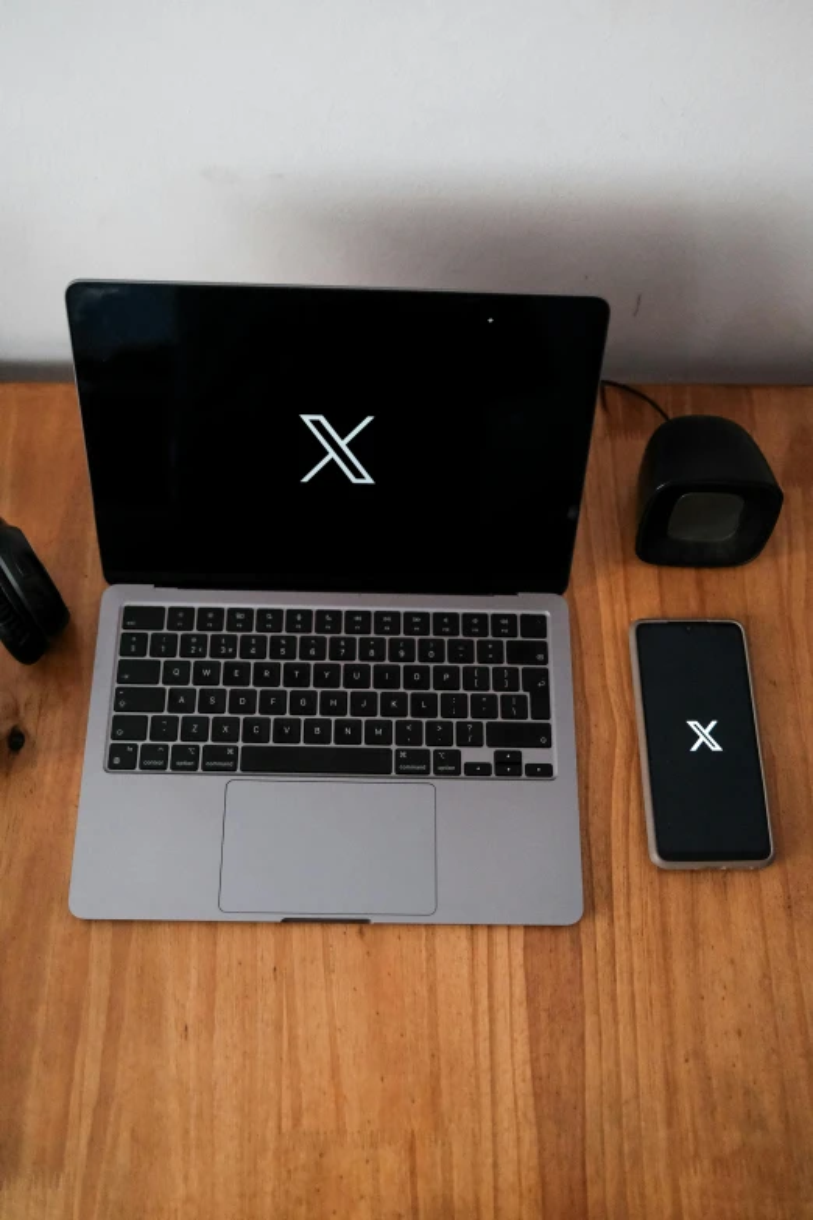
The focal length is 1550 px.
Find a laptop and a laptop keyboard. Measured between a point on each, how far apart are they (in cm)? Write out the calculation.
Laptop: pixel (334, 600), depth ≈ 98.4 cm
Laptop keyboard: pixel (332, 692), depth ≈ 95.6 cm
Gap in the image plane ≈ 5.7 cm
Depth gap = 98.4 - 95.6 = 2.8 cm
Total distance = √(gap in the image plane² + depth gap²) = √(5.7² + 2.8²) = 6.4 cm
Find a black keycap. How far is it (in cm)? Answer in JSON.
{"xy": [316, 761], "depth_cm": 93.9}
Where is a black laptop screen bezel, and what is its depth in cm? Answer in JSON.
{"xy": [570, 379], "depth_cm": 91.1}
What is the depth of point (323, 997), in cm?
89.7
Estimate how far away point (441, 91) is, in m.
0.904
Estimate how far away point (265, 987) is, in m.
0.899
